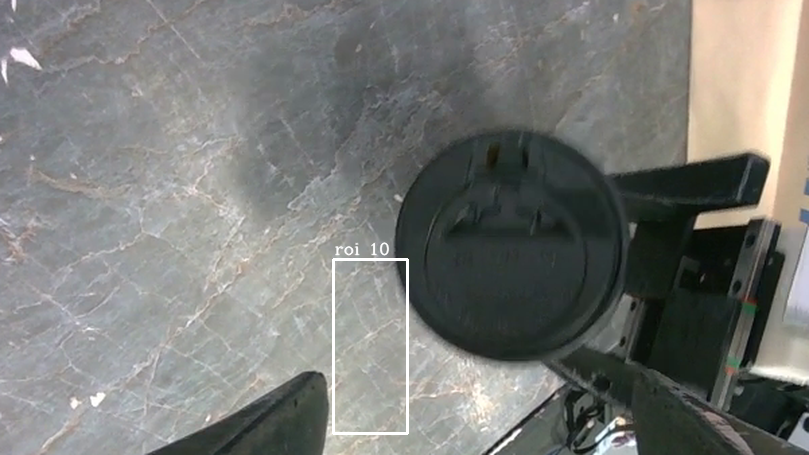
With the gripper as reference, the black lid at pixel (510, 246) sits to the right.
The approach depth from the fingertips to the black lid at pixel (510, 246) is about 2.7 inches.
